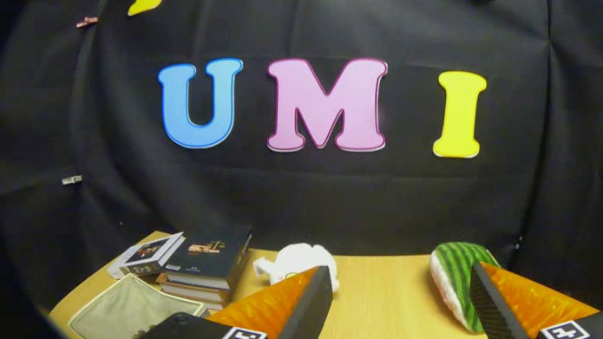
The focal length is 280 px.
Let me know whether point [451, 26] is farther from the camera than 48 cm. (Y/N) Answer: Y
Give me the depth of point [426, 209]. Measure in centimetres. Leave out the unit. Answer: 88.1
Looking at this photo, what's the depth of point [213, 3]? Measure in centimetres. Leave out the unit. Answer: 83.8
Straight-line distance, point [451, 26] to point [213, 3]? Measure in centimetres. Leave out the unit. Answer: 86.0
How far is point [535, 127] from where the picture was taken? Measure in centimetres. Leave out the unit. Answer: 76.4
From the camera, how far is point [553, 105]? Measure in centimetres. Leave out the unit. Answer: 69.5
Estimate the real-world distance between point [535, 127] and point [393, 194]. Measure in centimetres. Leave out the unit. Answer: 61.4
